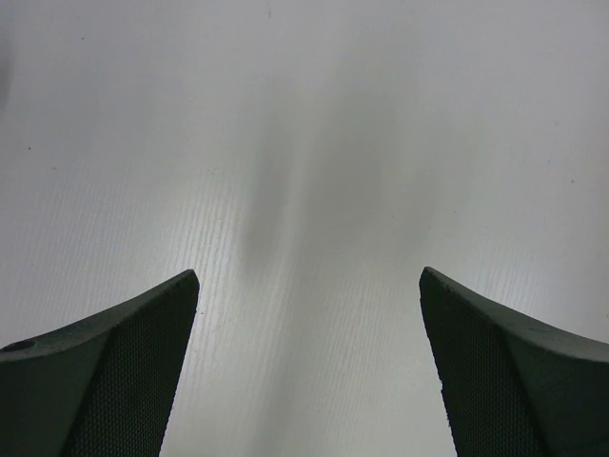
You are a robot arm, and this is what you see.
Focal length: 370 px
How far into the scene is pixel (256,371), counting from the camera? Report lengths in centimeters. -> Roughly 30.7 cm.
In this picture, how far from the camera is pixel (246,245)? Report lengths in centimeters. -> Around 30.2 cm.
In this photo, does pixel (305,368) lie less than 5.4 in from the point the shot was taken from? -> No.
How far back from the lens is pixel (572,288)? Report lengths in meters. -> 0.335 m, roughly.
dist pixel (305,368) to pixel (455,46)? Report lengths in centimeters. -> Just about 30.1 cm.
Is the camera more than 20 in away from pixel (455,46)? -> No.
